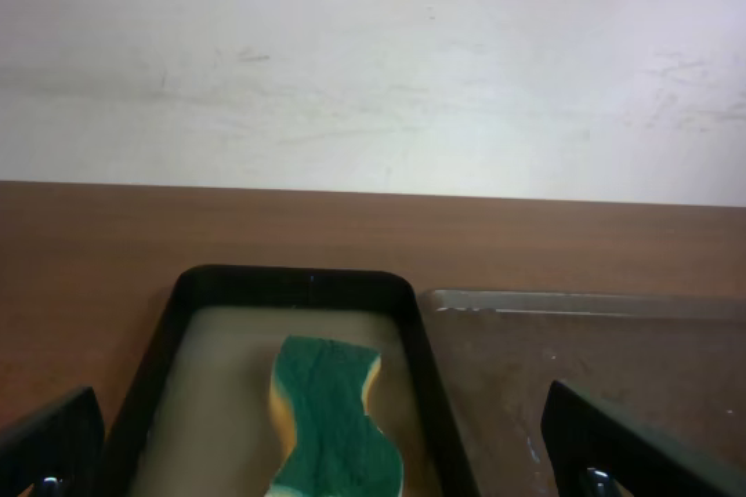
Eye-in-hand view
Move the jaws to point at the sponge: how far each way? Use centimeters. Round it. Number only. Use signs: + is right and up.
+1, -13
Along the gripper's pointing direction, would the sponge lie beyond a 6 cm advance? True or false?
True.
